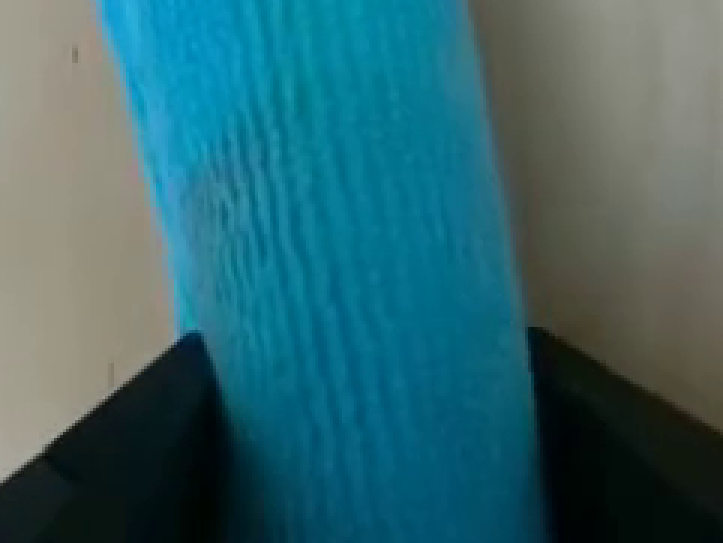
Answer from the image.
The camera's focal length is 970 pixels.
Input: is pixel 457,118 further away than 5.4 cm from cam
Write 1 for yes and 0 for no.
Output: 1
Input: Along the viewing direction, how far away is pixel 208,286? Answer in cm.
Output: The depth of pixel 208,286 is 8.5 cm.
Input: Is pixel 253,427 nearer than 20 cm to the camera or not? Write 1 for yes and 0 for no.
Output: 1
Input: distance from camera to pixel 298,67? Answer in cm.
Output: The camera is separated from pixel 298,67 by 8.1 cm.
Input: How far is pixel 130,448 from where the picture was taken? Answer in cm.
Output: Measured from the camera, pixel 130,448 is 7.7 cm away.
